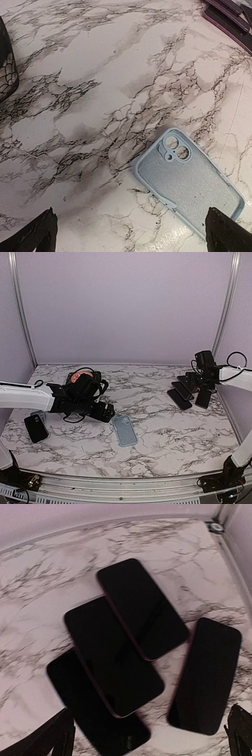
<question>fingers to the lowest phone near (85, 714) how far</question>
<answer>5.2 inches</answer>
